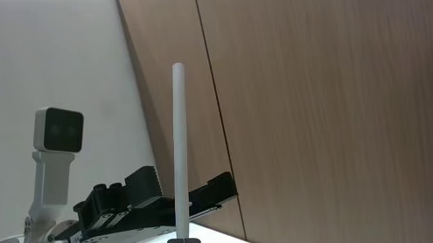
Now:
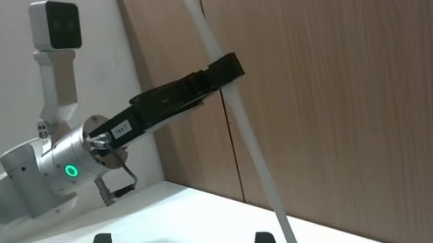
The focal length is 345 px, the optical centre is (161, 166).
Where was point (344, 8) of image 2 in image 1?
[342, 62]
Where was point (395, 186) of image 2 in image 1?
[395, 233]
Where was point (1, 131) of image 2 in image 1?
[8, 162]
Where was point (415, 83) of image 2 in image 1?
[411, 136]
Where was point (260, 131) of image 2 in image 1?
[262, 172]
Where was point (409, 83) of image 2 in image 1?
[405, 135]
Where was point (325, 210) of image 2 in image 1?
out of view
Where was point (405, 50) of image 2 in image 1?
[400, 104]
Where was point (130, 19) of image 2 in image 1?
[138, 58]
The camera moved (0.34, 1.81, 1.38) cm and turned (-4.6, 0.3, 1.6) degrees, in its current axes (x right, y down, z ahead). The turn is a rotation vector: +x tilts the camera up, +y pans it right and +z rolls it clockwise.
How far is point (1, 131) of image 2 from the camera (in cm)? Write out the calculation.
In image 1: (8, 162)
Lens distortion: small
Corrected for the turn = (8, 162) rotated by (4.6, -0.3, -1.6) degrees = (5, 139)
Disparity in y = 139 − 131 = 8 px, too small to triangulate
Depth by eye ≈ 80.7 cm
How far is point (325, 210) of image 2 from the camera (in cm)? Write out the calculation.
In image 1: out of view, so can't triangulate
Depth by eye ≈ 55.5 cm
